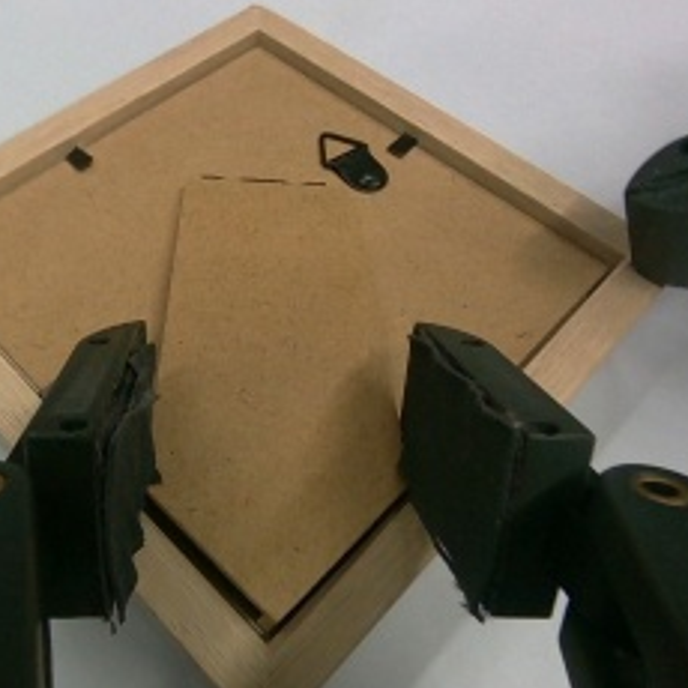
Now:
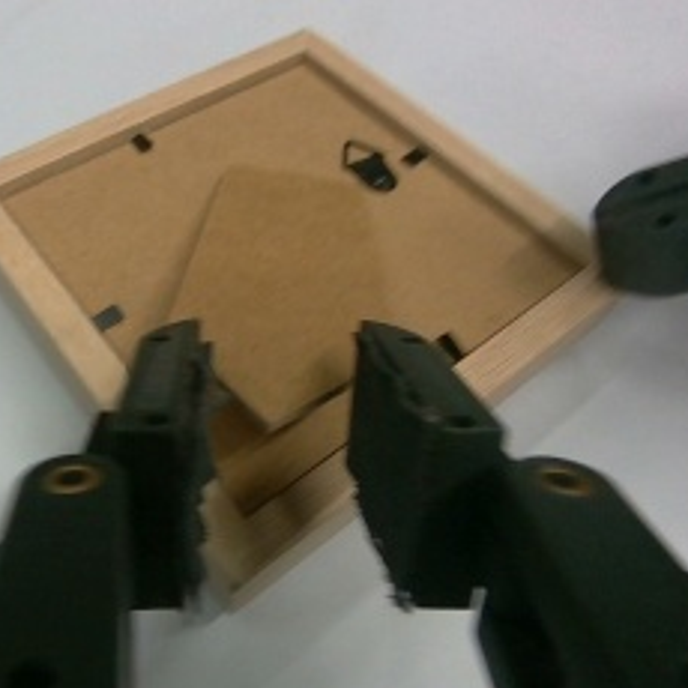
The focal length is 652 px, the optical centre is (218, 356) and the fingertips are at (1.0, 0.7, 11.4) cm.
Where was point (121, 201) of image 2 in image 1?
[62, 235]
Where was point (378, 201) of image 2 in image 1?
[368, 203]
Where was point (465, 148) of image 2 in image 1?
[458, 129]
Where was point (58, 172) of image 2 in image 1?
out of view
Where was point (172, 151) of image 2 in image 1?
[116, 165]
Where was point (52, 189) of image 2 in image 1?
out of view
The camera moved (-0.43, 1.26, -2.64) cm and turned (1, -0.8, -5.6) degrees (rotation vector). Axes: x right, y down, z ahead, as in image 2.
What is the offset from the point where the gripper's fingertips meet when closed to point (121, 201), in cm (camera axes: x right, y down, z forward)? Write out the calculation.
Same point in image 1: (62, 235)
Lens distortion: small
Without the rotation = (62, 235) rotated by (-1, 0.8, 5.6) degrees = (84, 233)
Shift in x = 84 − 121 = -37 px
Pixels from centre = 84 − 218 = -134 px
Depth = (focal length × move right − pixels from centre × move ahead) / shift = (652 × (-0.43) − (-134) × (-2.64)) / (-37) = (-280.36 − 353.76) / (-37) = -634.12 / (-37) = 17.1 cm
Right of the camera = (x − centre x) × depth / focal length = (121 − 218) × 17.1 / 652 = -2.5 cm
Down from the camera = (y − centre y) × depth / focal length = (201 − 356) × 17.1 / 652 = -4.1 cm
From the fingertips = (right, down, depth) − fingertips = (-2.5, -4.1, 17.1) − (1.0, 0.7, 11.4) = (-3.5, -4.8, 5.7) cm
Is that point where the fingertips would close? no
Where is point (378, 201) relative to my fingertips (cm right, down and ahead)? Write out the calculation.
Same point in image 1: (368, 203)
Lens distortion: small
Without the rotation = (368, 203) rotated by (-1, 0.8, 5.6) degrees = (391, 230)
Shift in y = 230 − 201 = 29 px
Pixels from centre = 230 − 356 = -126 px
Depth = (focal length × move down − pixels from centre × move ahead) / shift = (652 × 1.26 − (-126) × (-2.64)) / 29 = (821.52 − 332.64) / 29 = 488.88 / 29 = 16.9 cm
Right of the camera = (x − centre x) × depth / focal length = (378 − 218) × 16.9 / 652 = 4.1 cm
Down from the camera = (y − centre y) × depth / focal length = (201 − 356) × 16.9 / 652 = -4.0 cm
From the fingertips = (right, down, depth) − fingertips = (4.1, -4.0, 16.9) − (1.0, 0.7, 11.4) = (3.1, -4.7, 5.5) cm
Is that point where the fingertips would close? no
